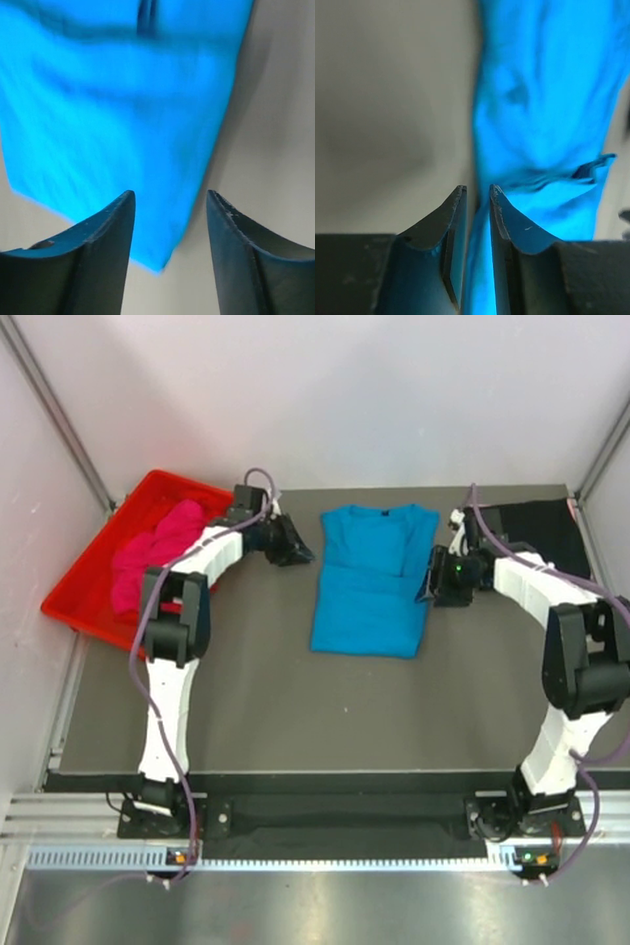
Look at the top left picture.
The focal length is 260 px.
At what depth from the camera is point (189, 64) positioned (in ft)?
0.526

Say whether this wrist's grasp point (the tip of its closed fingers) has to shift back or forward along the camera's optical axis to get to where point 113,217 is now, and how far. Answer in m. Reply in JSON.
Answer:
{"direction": "back", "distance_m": 0.048}

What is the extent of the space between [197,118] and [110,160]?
0.259 ft

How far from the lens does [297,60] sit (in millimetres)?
141

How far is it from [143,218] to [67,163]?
9.1 cm

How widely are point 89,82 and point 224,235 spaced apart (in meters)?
0.155

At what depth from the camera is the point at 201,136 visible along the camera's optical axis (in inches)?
7.00

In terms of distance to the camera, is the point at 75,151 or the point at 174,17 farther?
the point at 75,151

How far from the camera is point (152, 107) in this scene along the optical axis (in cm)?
18.1

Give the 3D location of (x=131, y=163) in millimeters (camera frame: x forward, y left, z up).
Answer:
(198, 19, -5)

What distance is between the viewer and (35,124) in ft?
0.810

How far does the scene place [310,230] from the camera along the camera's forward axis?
173 mm

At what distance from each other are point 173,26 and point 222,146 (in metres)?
0.086

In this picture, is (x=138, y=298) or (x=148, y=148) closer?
(x=148, y=148)

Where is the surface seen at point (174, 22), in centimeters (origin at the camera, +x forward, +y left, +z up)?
(15.6, -1.1, 8.3)

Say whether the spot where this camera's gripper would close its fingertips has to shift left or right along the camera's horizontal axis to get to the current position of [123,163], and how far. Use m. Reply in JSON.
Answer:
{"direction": "left", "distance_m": 0.033}

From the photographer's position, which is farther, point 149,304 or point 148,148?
point 149,304

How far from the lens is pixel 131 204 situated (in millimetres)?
133

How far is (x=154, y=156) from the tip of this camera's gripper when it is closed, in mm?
48

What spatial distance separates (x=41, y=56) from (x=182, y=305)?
276 mm

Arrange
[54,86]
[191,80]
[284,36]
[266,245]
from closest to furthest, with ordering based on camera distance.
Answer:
[266,245], [284,36], [191,80], [54,86]

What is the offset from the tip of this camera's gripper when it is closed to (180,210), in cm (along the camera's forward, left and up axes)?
(4.9, -1.1, -1.9)

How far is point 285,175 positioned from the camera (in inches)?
6.62

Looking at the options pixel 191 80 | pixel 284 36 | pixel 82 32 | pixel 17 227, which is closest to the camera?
pixel 284 36

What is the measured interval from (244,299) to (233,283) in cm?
1.2

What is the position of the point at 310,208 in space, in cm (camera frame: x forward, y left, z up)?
(16.8, -10.5, -3.5)

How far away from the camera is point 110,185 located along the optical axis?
21.7 cm
